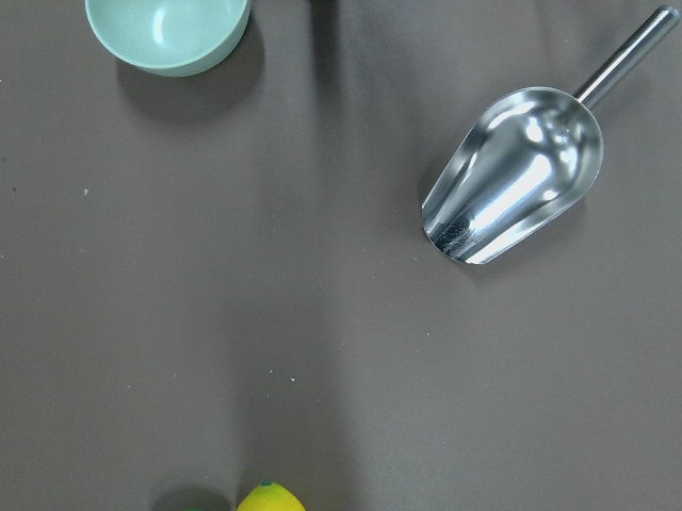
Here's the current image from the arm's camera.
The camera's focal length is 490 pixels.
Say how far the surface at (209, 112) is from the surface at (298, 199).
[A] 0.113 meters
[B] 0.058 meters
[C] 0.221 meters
[A] 0.113 meters

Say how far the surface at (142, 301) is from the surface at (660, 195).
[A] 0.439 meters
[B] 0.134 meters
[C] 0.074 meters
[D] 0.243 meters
[A] 0.439 meters

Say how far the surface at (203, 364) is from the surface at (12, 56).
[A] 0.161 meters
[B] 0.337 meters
[B] 0.337 meters

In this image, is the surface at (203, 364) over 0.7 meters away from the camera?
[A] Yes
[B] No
[B] No

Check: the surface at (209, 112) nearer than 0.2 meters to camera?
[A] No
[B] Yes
[A] No

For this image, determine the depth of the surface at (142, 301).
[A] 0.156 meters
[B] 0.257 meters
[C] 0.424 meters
[C] 0.424 meters

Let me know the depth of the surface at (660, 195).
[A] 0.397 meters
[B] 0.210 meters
[A] 0.397 meters

